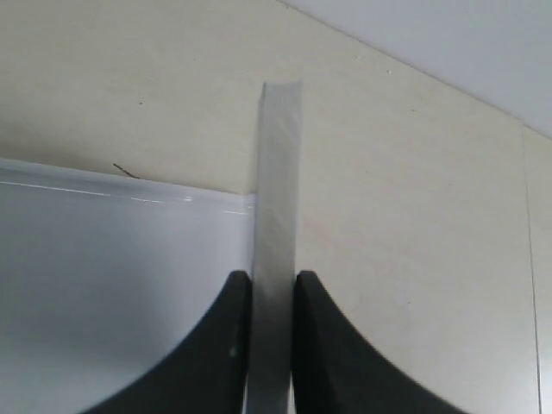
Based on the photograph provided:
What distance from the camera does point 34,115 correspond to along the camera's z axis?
0.321 m

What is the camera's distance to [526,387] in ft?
1.505

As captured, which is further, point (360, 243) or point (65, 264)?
point (360, 243)

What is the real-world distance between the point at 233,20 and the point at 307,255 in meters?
0.244

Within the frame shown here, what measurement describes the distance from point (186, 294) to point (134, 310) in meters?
0.039

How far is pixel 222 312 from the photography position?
0.300 ft

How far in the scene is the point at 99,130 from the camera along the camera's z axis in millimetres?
339

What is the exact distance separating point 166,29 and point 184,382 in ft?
1.245

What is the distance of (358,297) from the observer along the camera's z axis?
39.9 centimetres

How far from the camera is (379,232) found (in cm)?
43.2

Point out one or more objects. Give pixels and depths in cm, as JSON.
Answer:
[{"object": "tray", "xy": [113, 276], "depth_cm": 30.9}]

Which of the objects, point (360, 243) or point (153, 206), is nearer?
point (153, 206)

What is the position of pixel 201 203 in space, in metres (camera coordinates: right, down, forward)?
(-0.061, 0.012, 0.352)

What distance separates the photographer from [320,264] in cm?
39.1

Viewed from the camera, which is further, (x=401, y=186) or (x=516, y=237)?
(x=516, y=237)

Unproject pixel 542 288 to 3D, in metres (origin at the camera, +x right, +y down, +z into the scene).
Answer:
(0.320, 0.119, 0.514)

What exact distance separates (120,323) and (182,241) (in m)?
0.074

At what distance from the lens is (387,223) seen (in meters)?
0.440
